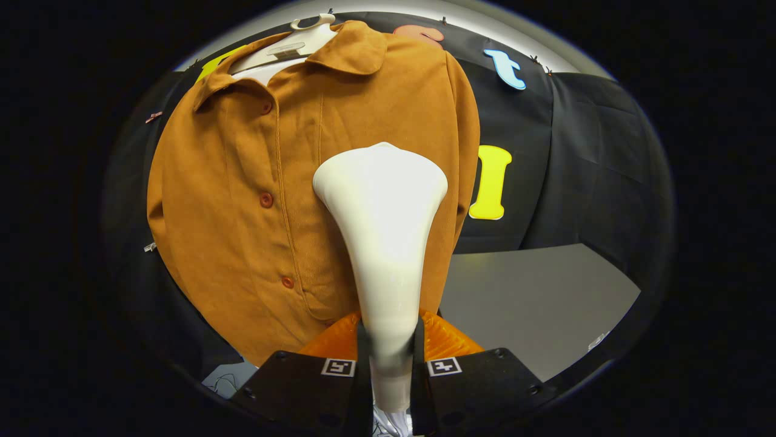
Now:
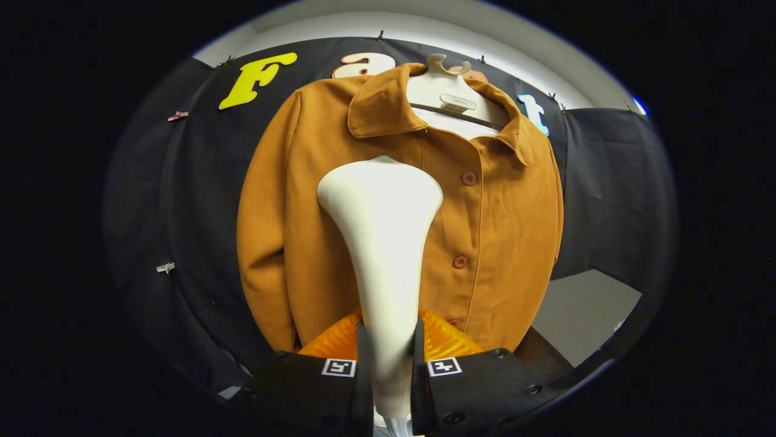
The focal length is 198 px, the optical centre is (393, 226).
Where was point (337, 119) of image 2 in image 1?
[198, 104]
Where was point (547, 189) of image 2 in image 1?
[420, 100]
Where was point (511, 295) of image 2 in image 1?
hidden
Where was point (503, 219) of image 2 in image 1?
[313, 144]
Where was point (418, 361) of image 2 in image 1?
on the gripper
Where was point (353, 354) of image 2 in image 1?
on the gripper
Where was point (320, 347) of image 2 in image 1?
on the gripper
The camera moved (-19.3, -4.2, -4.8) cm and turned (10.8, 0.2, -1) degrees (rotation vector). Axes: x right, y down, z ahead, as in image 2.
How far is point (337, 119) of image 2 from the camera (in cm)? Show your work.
In image 1: (198, 104)
Lens distortion: too large to triangulate
Depth ≈ 16.8 cm
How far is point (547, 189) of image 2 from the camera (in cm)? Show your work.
In image 1: (420, 100)
Lens distortion: too large to triangulate
Depth ≈ 21.6 cm
